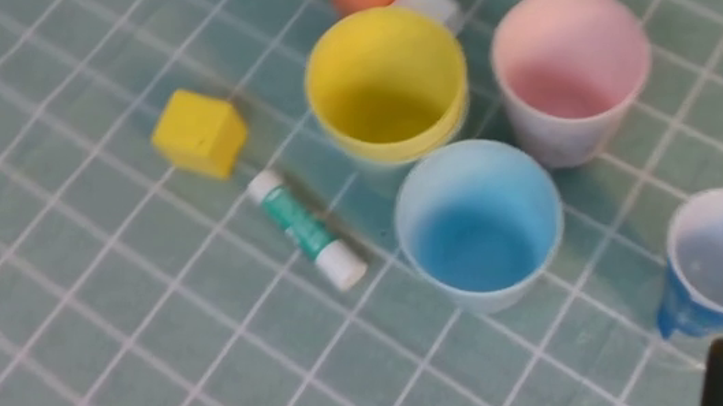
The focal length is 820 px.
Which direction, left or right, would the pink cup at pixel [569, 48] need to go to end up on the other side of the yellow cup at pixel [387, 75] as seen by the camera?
left
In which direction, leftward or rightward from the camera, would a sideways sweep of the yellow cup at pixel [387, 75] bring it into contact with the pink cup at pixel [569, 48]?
rightward
